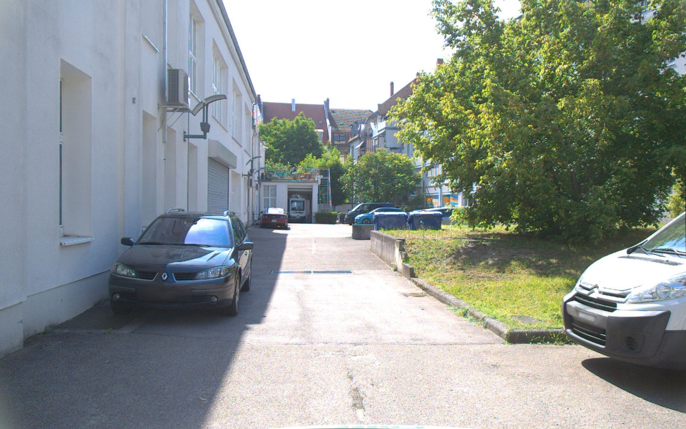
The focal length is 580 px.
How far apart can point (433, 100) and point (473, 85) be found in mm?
1395

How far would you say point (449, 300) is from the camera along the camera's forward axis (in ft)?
32.7

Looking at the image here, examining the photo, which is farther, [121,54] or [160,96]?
[160,96]

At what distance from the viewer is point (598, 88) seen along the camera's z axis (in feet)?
44.7

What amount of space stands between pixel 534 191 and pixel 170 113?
888cm

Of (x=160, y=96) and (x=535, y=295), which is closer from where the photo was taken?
(x=535, y=295)

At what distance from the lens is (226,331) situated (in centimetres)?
708

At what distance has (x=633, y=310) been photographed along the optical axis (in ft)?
16.9

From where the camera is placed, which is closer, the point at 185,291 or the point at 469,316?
the point at 185,291

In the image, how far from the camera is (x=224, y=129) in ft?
82.0

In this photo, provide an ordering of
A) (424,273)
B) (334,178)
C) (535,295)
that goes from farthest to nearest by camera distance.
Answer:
(334,178) → (424,273) → (535,295)

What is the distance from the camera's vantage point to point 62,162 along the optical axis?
829 cm

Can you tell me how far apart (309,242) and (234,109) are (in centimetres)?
1000

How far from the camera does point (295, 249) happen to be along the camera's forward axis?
69.7 feet

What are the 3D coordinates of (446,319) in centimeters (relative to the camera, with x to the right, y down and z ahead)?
(143, 151, 844)

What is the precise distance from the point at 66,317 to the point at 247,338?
2591 millimetres

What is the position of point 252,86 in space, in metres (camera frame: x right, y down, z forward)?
(-5.92, -7.35, 35.72)

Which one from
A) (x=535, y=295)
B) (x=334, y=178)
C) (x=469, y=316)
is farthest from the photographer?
(x=334, y=178)

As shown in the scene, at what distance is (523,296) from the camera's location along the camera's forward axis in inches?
371

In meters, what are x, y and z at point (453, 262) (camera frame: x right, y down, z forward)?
(2.43, 1.13, 13.39)

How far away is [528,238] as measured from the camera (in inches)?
573

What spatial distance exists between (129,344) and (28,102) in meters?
2.78

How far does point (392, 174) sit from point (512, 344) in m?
55.4
